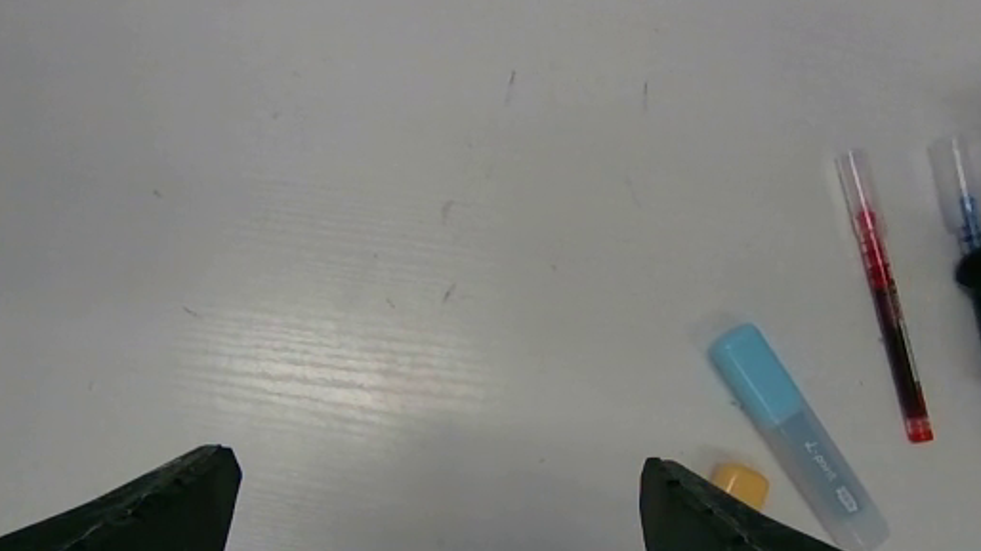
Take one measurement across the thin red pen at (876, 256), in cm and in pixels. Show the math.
Physical size ≈ 14.1 cm
Opposite edges: (849, 153), (924, 441)
Size in pixels = √((924 − 849)² + (441 − 153)²) = 298 px
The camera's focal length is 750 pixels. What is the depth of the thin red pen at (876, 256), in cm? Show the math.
Distance from the camera = focal length × physical size / size in pixels = 750 × 14.1 / 298 = 35.5 cm
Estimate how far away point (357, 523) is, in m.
0.34
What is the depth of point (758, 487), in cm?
33.2
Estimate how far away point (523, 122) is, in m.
0.35
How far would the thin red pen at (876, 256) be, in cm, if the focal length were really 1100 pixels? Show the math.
Distance from the camera = focal length × physical size / size in pixels = 1100 × 14.1 / 298 = 52.0 cm
